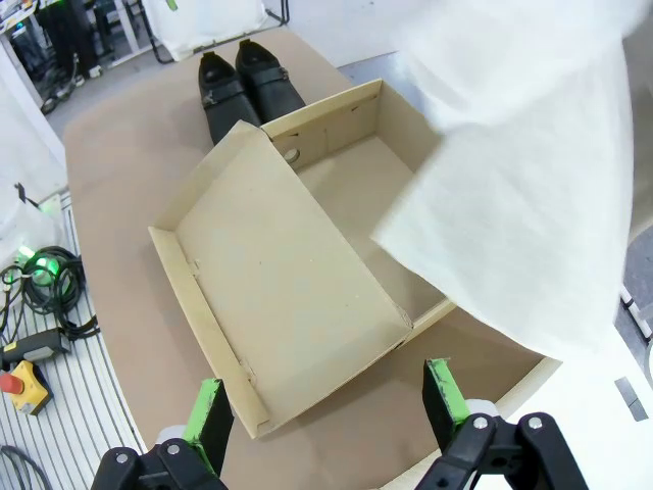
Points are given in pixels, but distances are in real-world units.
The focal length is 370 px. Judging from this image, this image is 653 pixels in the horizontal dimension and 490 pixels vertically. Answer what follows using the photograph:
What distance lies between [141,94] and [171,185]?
347mm

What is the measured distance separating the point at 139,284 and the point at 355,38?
187.9 centimetres

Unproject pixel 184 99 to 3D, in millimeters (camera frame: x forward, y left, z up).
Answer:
(717, 294, 338)

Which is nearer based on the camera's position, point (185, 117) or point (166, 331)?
point (166, 331)

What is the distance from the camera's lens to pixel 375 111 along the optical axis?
542mm

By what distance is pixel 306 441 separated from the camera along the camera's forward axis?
0.405m

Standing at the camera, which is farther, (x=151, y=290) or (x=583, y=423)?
(x=151, y=290)

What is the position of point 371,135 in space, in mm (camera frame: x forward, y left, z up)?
(583, -83, 198)

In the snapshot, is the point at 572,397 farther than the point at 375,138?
No

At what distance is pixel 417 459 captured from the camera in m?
0.375

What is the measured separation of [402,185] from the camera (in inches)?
21.10

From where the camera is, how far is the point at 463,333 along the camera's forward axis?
1.432 ft

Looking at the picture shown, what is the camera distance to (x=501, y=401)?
37.7 cm

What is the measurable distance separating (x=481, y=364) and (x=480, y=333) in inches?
1.61

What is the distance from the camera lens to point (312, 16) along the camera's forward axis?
70.39 inches

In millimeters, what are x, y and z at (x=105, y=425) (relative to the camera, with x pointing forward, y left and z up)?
(551, 392, -307)

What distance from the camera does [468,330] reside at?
438 millimetres

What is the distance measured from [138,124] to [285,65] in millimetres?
343

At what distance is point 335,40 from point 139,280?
71.21 inches

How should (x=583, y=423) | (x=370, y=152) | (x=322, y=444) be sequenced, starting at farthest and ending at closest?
(x=370, y=152)
(x=322, y=444)
(x=583, y=423)

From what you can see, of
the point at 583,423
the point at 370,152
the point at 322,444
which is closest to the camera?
the point at 583,423

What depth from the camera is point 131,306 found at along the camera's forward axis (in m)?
0.521

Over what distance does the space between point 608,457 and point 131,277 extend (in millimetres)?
696
